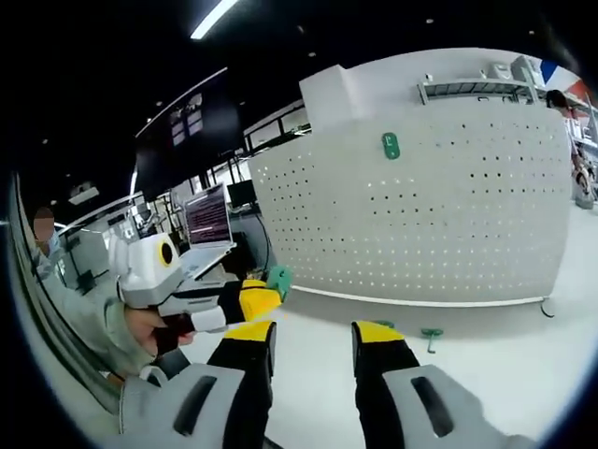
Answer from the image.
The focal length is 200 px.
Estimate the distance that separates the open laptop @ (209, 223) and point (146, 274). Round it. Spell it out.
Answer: sixty-eight centimetres
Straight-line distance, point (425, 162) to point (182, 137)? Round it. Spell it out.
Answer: seventy-seven centimetres
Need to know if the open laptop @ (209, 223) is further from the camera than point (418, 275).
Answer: yes
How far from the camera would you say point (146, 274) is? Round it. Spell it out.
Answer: thirteen centimetres
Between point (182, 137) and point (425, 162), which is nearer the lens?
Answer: point (425, 162)
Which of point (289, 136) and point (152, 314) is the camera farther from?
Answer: point (289, 136)
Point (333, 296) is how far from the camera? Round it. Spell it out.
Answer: forty-seven centimetres
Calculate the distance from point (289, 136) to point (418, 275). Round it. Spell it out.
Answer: four hundred nine centimetres
